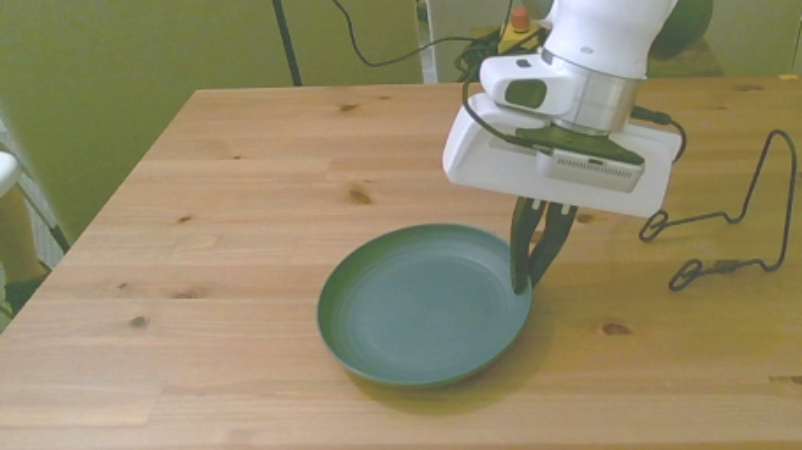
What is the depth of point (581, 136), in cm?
56.1
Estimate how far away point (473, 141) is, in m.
0.557
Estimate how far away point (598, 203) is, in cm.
60.2
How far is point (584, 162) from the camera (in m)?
0.586
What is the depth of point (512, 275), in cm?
62.6
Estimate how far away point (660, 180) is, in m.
0.605
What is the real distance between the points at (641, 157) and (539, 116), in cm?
10.6
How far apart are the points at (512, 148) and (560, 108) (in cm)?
5.6
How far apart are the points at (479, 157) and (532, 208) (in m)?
0.072
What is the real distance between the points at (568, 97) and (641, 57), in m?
0.066
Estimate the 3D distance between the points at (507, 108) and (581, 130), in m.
0.064
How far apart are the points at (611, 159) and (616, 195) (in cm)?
3.5
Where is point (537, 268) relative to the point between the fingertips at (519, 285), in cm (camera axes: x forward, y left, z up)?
-1.6, -1.5, 1.9
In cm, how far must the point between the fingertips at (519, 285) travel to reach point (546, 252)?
4.6
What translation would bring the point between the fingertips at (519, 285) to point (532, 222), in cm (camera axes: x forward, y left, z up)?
-3.4, -1.0, 6.3
